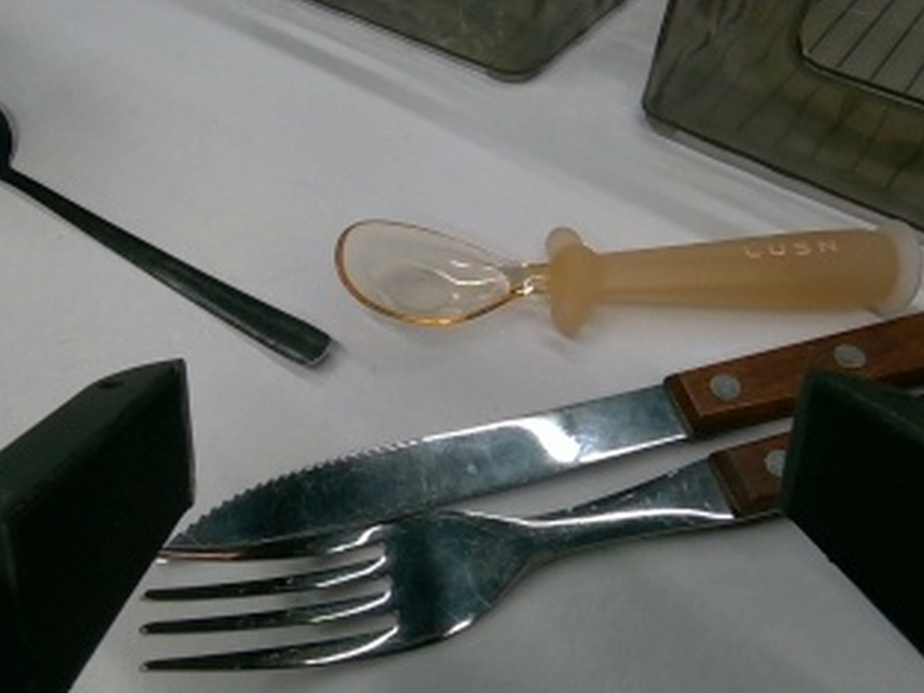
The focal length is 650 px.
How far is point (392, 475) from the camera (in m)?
0.130
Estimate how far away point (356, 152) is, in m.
0.193
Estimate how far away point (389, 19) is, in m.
0.226
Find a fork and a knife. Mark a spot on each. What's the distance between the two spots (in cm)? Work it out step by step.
Fork: pixel (454, 558), depth ~ 11.8 cm
Knife: pixel (392, 481), depth ~ 12.9 cm
Offset in the image plane ~ 1.7 cm
Depth offset = 12.9 - 11.8 = 1.1 cm
Total distance = sqrt(offset in the image plane**2 + depth offset**2) = sqrt(1.7**2 + 1.1**2) = 2.0 cm
